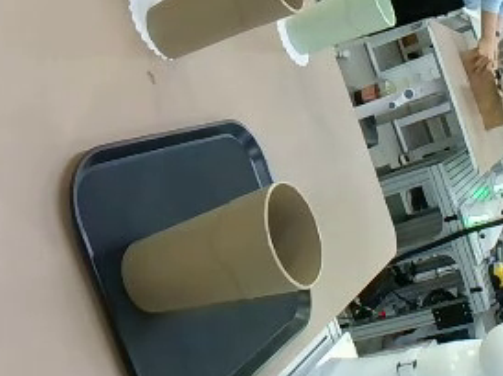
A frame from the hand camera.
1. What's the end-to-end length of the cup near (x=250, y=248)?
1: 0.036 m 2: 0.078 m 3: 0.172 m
3
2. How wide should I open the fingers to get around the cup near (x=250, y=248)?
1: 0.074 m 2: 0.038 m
1
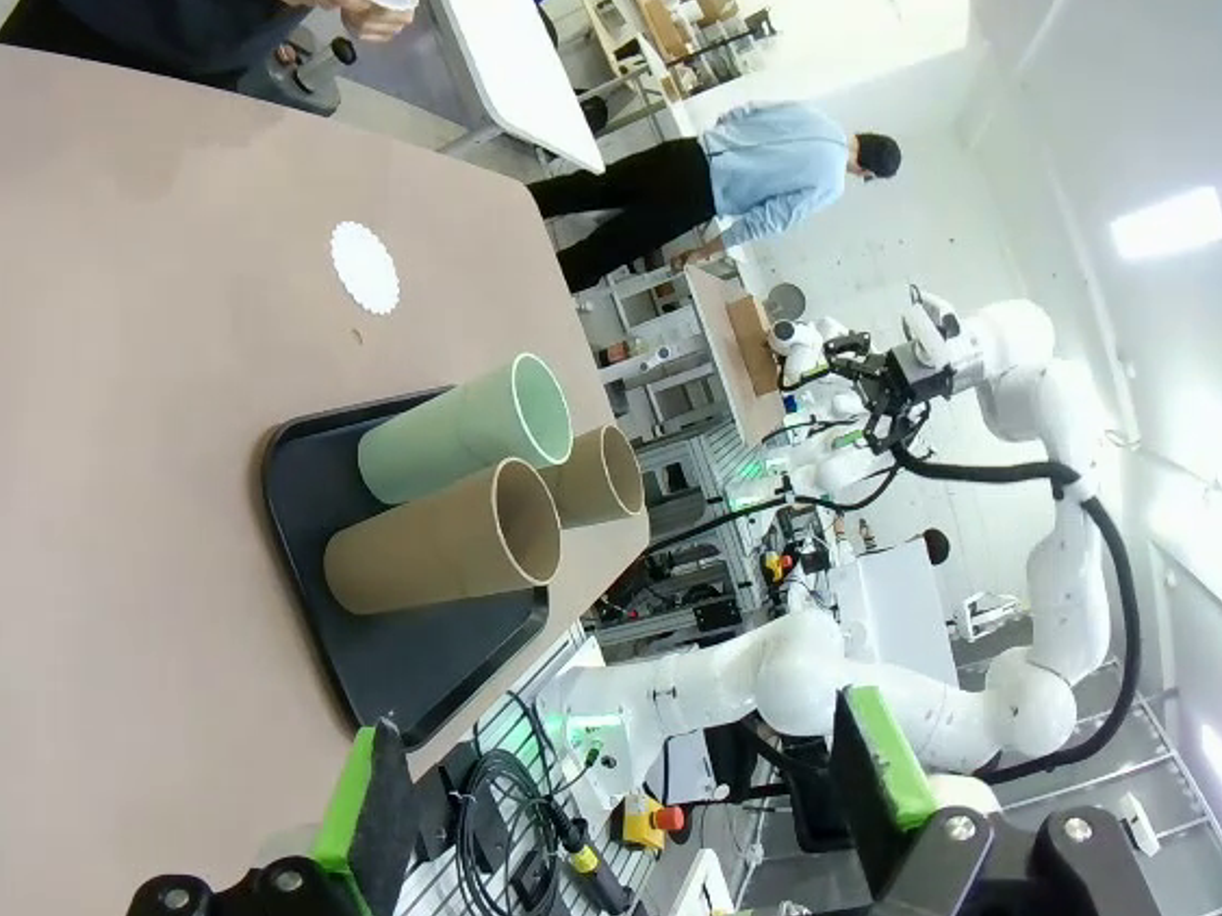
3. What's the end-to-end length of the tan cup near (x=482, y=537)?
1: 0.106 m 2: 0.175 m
2
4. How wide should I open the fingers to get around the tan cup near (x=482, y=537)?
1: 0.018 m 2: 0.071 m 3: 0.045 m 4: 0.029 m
2
